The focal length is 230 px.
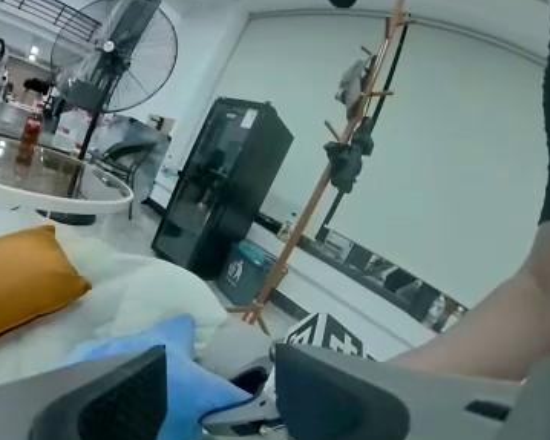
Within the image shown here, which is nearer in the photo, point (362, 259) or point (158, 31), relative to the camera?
point (158, 31)

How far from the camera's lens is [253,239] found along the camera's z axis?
5.485 feet

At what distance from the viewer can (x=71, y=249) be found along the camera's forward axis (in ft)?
1.222

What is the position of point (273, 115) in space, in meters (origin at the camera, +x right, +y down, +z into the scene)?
(0.006, -0.544, 1.176)

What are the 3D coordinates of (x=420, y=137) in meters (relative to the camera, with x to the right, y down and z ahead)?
(1.007, -0.559, 1.491)

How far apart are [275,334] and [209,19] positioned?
341.3cm

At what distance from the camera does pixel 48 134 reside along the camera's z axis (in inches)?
74.62

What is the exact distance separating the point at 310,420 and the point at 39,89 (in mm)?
7461

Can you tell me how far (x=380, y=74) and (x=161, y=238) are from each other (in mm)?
1996

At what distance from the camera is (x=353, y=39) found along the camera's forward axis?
1766mm

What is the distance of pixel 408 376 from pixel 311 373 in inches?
1.55

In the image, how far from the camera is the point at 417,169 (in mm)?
1479

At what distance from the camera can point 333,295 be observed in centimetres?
139.2

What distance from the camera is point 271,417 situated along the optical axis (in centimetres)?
17.8

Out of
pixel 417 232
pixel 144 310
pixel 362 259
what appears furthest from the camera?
pixel 362 259

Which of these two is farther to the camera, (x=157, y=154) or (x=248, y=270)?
(x=157, y=154)

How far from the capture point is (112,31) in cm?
88.1

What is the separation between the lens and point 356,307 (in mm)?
1326

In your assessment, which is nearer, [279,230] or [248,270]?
[248,270]

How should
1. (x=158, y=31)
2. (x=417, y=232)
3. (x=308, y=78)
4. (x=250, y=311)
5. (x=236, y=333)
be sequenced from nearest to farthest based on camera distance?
(x=236, y=333), (x=250, y=311), (x=158, y=31), (x=417, y=232), (x=308, y=78)

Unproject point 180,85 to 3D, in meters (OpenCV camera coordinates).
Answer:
(-1.013, -1.575, 2.299)

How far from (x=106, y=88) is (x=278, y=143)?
1.079 metres

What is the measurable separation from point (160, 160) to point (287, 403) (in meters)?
2.509
